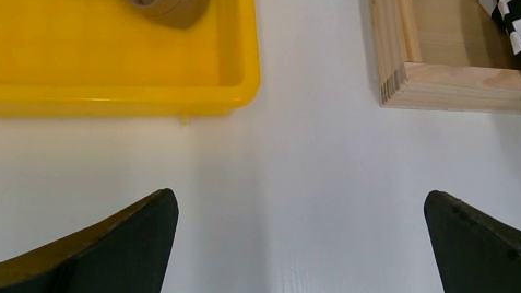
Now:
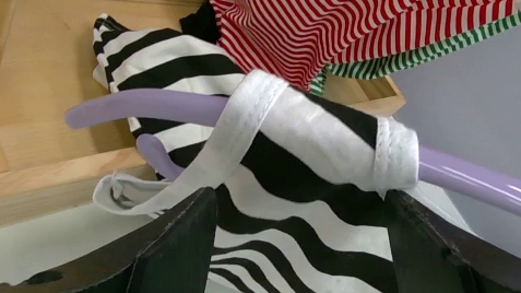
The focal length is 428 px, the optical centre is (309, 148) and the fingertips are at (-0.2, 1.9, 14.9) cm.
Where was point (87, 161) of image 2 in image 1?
[475, 71]
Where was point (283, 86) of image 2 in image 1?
out of view
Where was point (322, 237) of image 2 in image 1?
out of view
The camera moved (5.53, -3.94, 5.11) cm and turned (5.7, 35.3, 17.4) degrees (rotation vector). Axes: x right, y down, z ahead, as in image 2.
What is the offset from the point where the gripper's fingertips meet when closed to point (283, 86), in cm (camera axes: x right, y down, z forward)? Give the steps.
Same point in image 1: out of view, so can't triangulate
Estimated depth ≈ 13.3 cm
Right of the camera = (x - centre x) × depth / focal length = (283 - 309) × 13.3 / 428 = -0.8 cm
Down from the camera = (y - centre y) × depth / focal length = (86 - 148) × 13.3 / 428 = -1.9 cm
Offset = (right, down, depth) - fingertips = (-0.8, -1.9, 13.3) - (-0.2, 1.9, 14.9) = (-0.6, -3.8, -1.6) cm
Between the fingers? no
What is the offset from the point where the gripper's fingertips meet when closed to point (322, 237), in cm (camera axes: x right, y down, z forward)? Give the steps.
Same point in image 1: out of view, so can't triangulate
Estimated depth ≈ 18.0 cm
Right of the camera = (x - centre x) × depth / focal length = (322 - 309) × 18.0 / 428 = 0.5 cm
Down from the camera = (y - centre y) × depth / focal length = (237 - 148) × 18.0 / 428 = 3.7 cm
Offset = (right, down, depth) - fingertips = (0.5, 3.7, 18.0) - (-0.2, 1.9, 14.9) = (0.7, 1.8, 3.1) cm
Between the fingers? no
